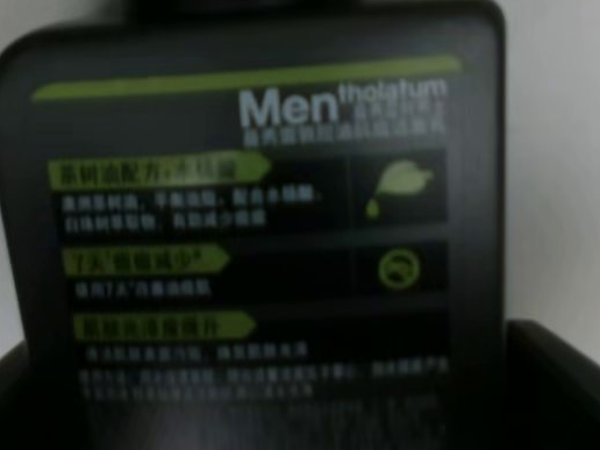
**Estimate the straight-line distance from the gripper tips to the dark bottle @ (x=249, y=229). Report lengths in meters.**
The dark bottle @ (x=249, y=229) is 0.050 m away.

